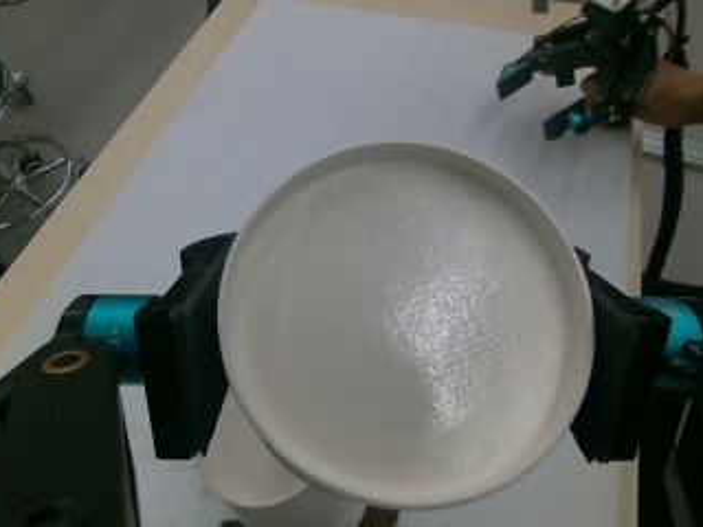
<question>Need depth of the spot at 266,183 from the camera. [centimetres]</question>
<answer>Depth: 50 centimetres.</answer>
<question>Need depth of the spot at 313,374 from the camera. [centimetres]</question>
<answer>Depth: 8 centimetres.</answer>
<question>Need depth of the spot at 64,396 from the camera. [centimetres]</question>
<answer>Depth: 6 centimetres.</answer>
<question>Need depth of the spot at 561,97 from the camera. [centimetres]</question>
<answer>Depth: 55 centimetres.</answer>
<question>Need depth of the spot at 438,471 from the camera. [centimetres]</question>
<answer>Depth: 8 centimetres.</answer>
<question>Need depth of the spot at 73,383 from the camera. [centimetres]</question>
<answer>Depth: 6 centimetres.</answer>
